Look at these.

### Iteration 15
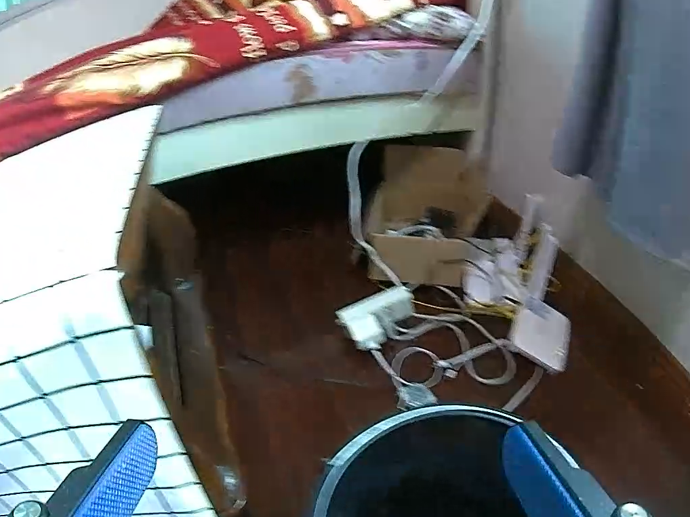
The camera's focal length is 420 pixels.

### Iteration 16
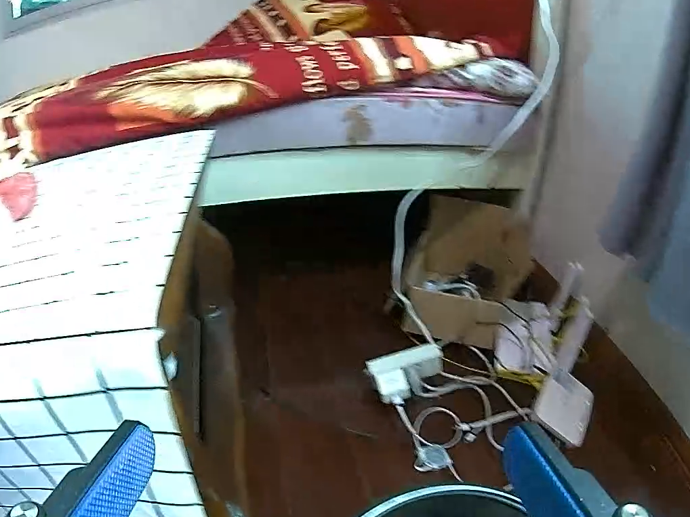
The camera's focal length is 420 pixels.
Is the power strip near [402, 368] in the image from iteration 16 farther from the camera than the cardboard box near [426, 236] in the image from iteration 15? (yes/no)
No.

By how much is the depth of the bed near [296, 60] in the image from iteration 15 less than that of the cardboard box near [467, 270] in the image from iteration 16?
30.4cm.

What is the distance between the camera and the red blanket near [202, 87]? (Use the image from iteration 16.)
63.8cm.

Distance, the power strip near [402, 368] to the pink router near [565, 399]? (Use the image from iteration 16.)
31.6cm.

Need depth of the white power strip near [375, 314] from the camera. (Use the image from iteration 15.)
74.3cm.

